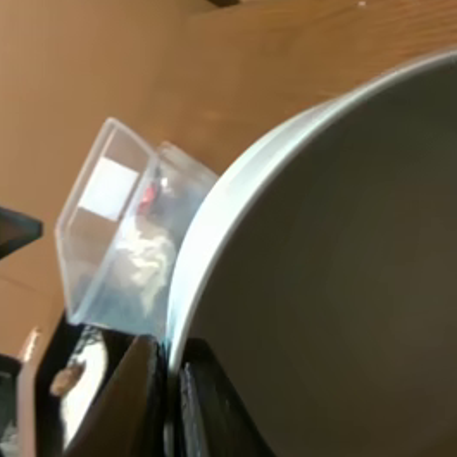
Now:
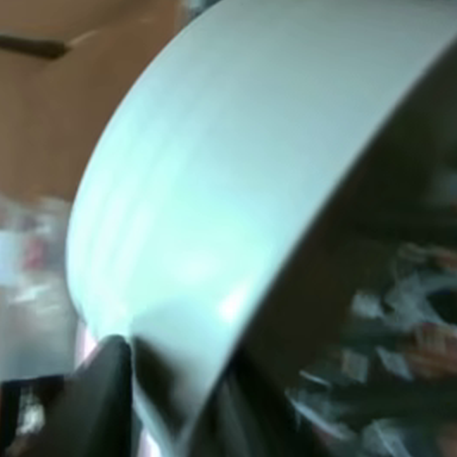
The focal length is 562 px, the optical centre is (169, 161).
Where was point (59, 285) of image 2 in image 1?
[166, 249]
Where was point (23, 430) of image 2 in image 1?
[78, 358]
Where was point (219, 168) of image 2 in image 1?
out of view
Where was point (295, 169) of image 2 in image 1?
out of view
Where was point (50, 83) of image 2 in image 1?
[208, 29]
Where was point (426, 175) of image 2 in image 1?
out of view
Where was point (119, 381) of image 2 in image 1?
on the gripper
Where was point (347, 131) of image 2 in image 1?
out of view
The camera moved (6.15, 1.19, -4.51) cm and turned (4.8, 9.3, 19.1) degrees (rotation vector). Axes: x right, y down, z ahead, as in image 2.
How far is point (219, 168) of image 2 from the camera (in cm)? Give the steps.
Match in image 1: out of view, so can't triangulate
Depth by eye ≈ 9.1 cm
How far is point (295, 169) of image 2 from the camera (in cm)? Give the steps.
Match in image 1: out of view, so can't triangulate
Depth by eye ≈ 8.2 cm
